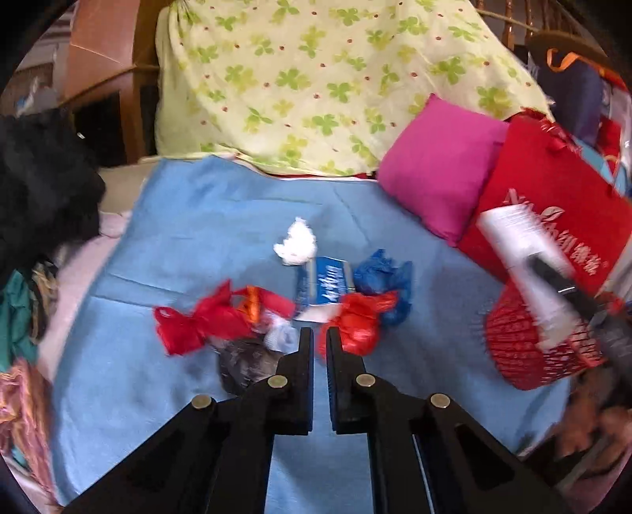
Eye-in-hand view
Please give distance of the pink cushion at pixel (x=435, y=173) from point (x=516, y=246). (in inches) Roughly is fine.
16 inches

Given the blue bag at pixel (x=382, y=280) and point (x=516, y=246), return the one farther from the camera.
The blue bag at pixel (x=382, y=280)

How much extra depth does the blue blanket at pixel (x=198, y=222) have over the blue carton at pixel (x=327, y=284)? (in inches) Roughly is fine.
6 inches

